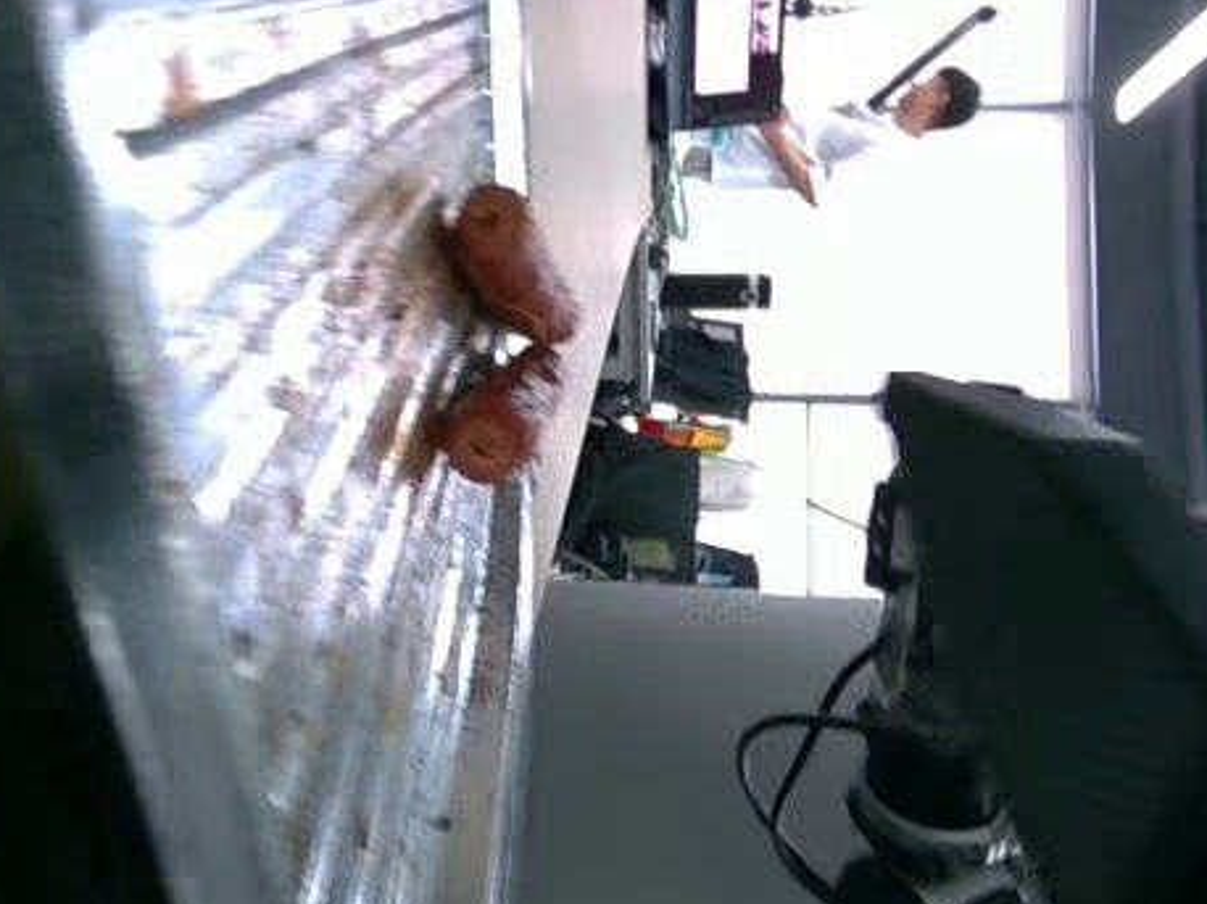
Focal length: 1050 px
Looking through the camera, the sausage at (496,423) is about seven inches away.
